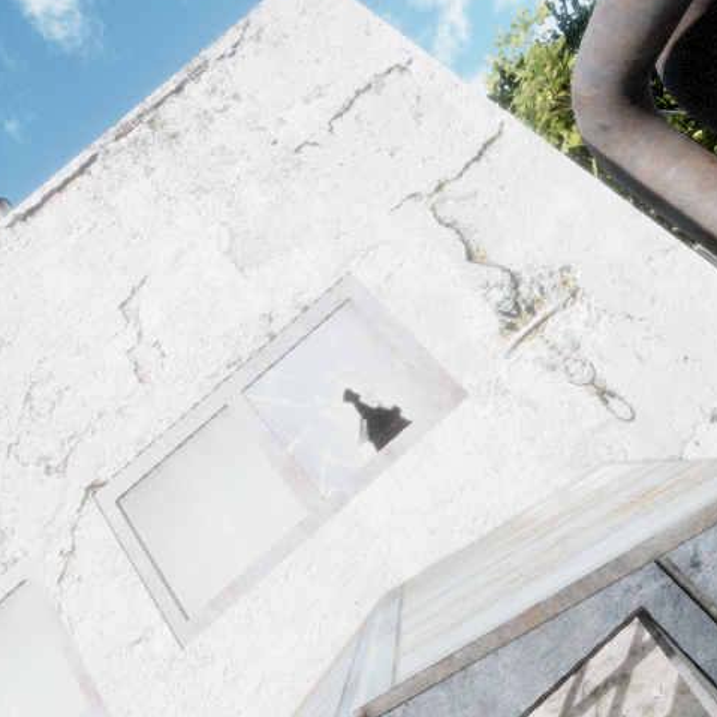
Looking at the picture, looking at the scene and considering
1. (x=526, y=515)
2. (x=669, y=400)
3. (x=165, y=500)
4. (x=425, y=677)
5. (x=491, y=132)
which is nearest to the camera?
(x=425, y=677)

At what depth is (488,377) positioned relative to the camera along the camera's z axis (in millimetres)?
3533

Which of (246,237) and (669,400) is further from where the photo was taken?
(246,237)

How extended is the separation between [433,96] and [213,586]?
9167 millimetres

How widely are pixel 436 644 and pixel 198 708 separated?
2325 mm

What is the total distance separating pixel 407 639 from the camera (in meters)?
2.12

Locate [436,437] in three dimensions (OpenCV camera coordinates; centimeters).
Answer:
(54, 55, 348)

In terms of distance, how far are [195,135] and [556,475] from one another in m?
4.14

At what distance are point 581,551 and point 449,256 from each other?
7.73ft

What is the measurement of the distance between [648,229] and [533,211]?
31.4 inches

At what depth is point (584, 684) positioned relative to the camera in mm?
7253

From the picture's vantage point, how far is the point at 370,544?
3.38 meters

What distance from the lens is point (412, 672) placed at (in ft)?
5.78

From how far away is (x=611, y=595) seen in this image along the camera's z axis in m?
3.18

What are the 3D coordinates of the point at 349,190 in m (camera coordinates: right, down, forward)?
(-0.09, -1.42, 3.97)

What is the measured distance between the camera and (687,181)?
417 cm

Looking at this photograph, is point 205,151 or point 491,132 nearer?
point 491,132

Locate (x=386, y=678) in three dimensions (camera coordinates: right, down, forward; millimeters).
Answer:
(95, 1170, 1837)

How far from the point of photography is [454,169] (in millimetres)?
3911

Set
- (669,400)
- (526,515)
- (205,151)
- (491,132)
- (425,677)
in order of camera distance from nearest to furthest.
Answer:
(425,677), (526,515), (669,400), (491,132), (205,151)

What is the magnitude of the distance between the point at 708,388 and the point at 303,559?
294 cm

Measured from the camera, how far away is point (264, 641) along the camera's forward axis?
3.32 meters
